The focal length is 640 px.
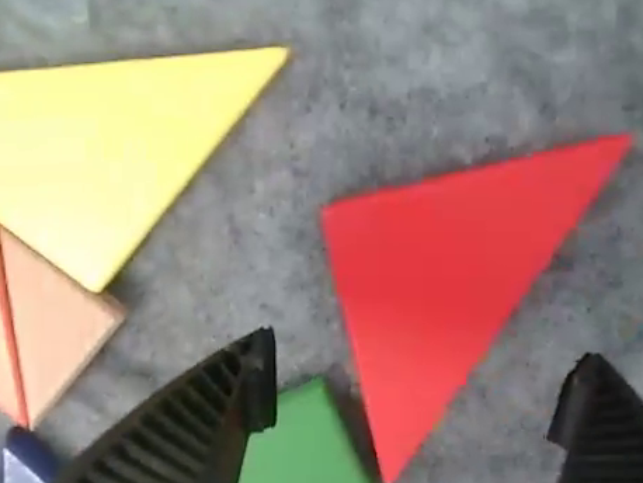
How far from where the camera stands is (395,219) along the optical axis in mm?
142

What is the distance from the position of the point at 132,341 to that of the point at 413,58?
9.3 centimetres

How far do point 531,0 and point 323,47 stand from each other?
45 mm

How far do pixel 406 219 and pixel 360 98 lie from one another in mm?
29

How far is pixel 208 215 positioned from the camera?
0.481 feet

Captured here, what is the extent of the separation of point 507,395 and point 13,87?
0.131m

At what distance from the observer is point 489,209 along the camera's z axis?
0.464 feet

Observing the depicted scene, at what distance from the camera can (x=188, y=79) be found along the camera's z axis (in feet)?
0.434

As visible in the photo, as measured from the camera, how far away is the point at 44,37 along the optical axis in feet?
0.453

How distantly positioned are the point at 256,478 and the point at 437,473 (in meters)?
0.045

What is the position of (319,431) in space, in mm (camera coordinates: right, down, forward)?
(-1, 44, 149)

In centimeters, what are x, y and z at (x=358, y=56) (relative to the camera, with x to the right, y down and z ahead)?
(0.8, -4.0, 14.0)

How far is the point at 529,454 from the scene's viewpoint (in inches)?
6.24

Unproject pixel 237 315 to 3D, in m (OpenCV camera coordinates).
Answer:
(-0.020, 0.018, 0.151)

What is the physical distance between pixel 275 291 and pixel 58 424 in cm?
6.4

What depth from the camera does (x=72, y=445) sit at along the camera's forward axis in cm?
15.8

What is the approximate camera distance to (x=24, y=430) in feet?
0.515

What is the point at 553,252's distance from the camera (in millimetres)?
143
